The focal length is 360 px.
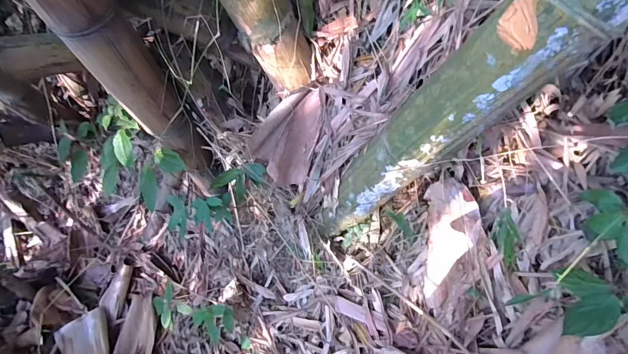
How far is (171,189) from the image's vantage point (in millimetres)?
1910

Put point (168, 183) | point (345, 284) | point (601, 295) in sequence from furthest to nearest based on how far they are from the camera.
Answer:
1. point (168, 183)
2. point (345, 284)
3. point (601, 295)

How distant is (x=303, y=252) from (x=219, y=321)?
69.9 centimetres

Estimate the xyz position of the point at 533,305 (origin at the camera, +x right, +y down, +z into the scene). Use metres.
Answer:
(0.535, 0.312, 0.871)

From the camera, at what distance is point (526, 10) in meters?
0.486

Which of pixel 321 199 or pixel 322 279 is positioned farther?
pixel 322 279

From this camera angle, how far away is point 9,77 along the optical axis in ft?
3.339

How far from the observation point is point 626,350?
2.524 ft

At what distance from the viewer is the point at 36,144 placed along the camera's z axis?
2037 millimetres

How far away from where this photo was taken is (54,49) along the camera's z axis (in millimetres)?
1107

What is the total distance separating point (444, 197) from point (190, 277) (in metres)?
1.460

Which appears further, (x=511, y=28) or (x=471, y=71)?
(x=471, y=71)

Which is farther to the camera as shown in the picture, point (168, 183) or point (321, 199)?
point (168, 183)

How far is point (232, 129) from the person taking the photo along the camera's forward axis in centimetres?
117.7

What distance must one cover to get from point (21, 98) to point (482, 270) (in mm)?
2116

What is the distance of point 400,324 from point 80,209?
2.261 meters

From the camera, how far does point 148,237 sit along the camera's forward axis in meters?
2.118

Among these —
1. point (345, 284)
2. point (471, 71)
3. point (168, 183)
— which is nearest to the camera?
point (471, 71)

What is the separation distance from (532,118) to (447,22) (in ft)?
0.954

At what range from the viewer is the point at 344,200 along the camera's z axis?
38.94 inches

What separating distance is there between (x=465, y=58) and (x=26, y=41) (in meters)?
1.170

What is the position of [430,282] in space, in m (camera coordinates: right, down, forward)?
(0.324, 0.291, 0.992)

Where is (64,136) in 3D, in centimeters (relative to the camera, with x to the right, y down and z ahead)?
(-131.1, -21.0, 187.8)
